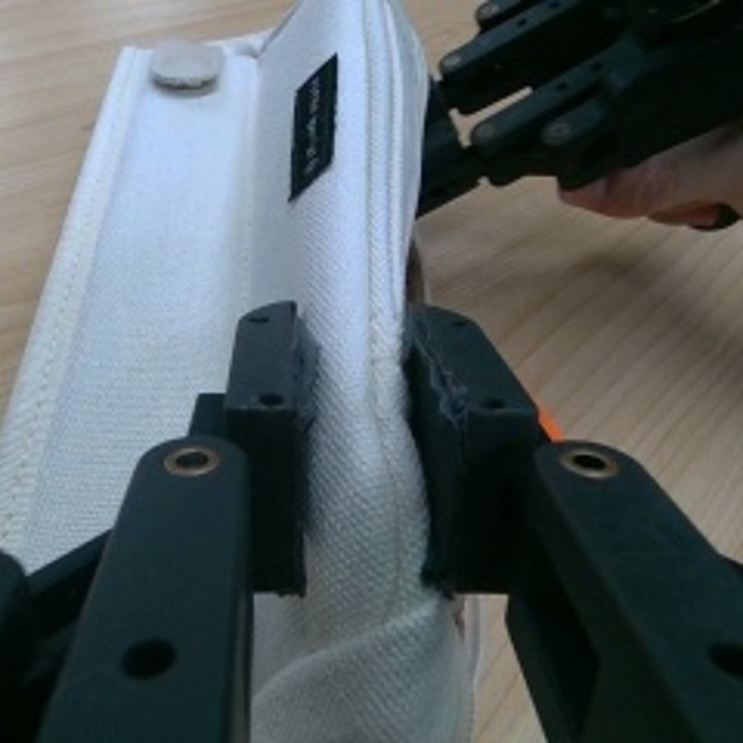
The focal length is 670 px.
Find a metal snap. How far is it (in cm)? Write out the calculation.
Pixel: (190, 63)
Endpoints: (150, 65), (221, 65)
Size in pixels = 221 - 150 = 71 px
True size ≈ 2.6 cm
Depth = focal length × true size / size in pixels = 670 × 2.6 / 71 = 24.5 cm
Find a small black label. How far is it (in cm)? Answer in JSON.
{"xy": [314, 103], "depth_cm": 17.5}
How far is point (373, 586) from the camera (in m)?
0.09
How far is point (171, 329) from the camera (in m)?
0.19
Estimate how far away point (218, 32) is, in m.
0.31
